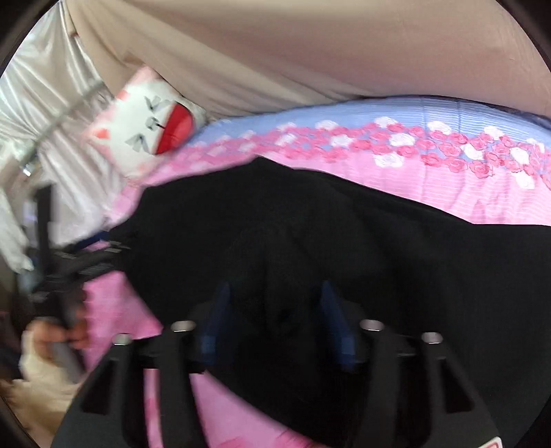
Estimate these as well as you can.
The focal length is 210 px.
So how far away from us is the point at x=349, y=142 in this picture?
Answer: That's 11.0 inches.
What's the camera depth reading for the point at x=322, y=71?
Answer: 11.4 inches from the camera.
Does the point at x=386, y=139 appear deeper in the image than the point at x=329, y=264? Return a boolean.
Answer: True
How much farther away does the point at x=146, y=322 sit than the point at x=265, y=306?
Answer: It's 2.3 inches deeper.
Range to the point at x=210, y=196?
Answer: Its depth is about 10.9 inches.
